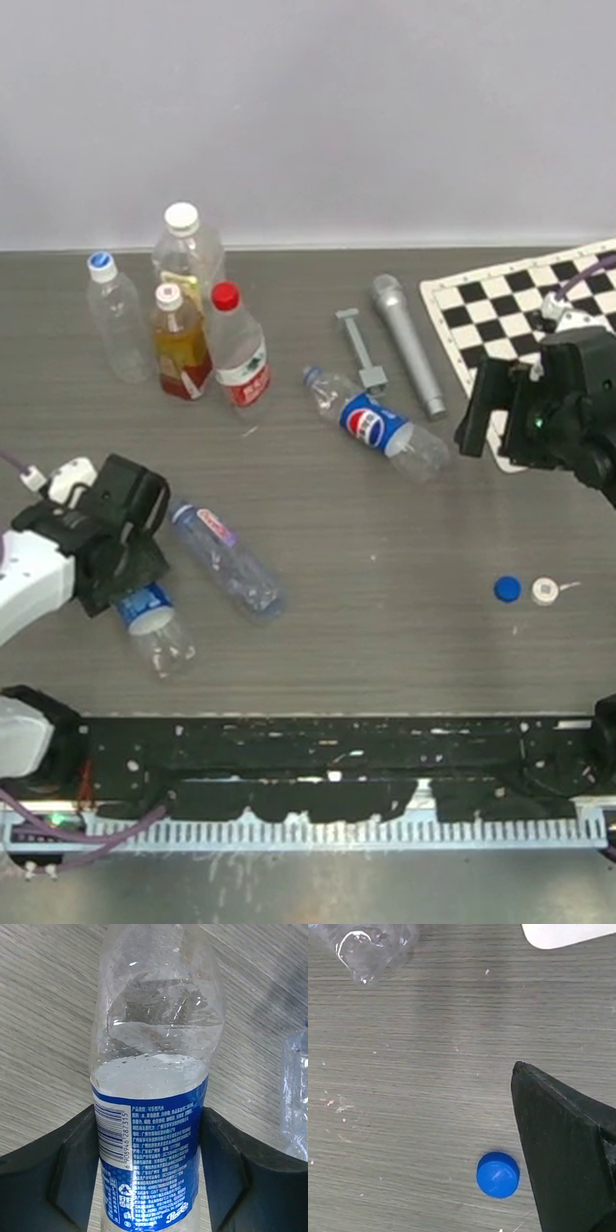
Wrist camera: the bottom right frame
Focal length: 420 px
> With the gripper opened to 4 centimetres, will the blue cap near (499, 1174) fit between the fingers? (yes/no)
Yes
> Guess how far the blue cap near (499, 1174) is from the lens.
The camera is 11.5 inches from the blue cap near (499, 1174).
